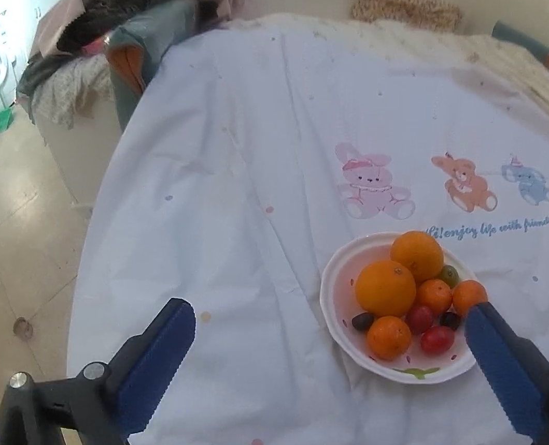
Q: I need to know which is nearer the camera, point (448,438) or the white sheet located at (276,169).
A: Point (448,438).
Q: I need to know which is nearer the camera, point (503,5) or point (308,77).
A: Point (308,77).
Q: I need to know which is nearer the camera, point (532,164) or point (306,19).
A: Point (532,164).
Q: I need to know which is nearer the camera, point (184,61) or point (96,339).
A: Point (96,339).
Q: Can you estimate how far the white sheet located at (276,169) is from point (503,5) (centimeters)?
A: 165.8 cm.
